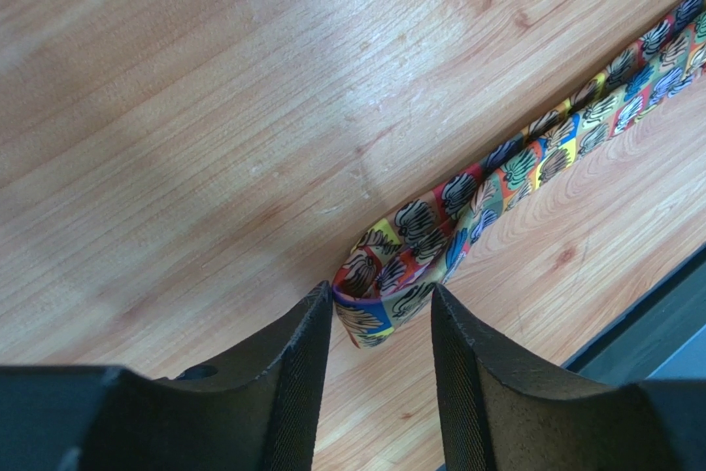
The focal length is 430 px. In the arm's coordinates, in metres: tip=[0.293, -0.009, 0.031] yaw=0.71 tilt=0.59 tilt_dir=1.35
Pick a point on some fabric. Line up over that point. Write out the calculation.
Fabric: pixel (410, 250)
Going straight down, the gripper lands at: (365, 275)
Error right in the picture ≈ 0.021 m
Error up in the picture ≈ 0.003 m
Picture right, in the arm's axes = (cos(yaw), sin(yaw)) = (cos(0.71), sin(0.71)) = (0.758, 0.652)
Picture up, in the arm's axes = (-sin(yaw), cos(yaw)) = (-0.652, 0.758)
Move = error right × picture right + error up × picture up = 0.021 × (0.758, 0.652) + 0.003 × (-0.652, 0.758) = (0.014, 0.016) m
Goal = tip + move = (0.293, -0.009) + (0.014, 0.016) = (0.307, 0.007) m
Length of the move = √(0.014² + 0.016²) = 0.021 m
Lined up before moving (within 0.02 m)? 0.021 ≥ 0.02, so no
